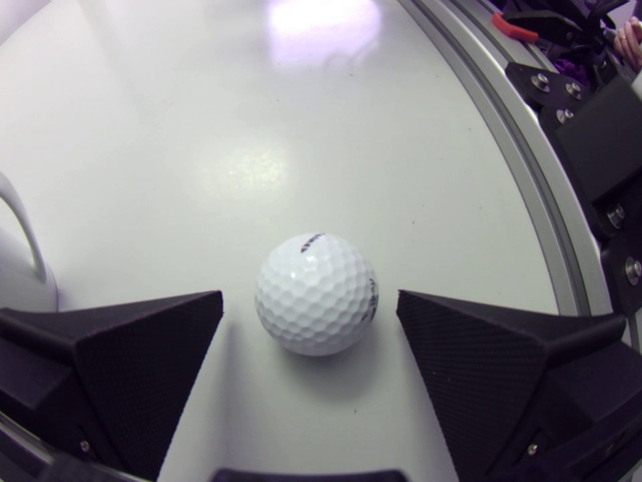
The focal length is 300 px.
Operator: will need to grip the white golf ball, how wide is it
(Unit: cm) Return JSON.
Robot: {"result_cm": 4.0}
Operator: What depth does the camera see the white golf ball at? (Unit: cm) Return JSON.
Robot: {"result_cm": 8.8}
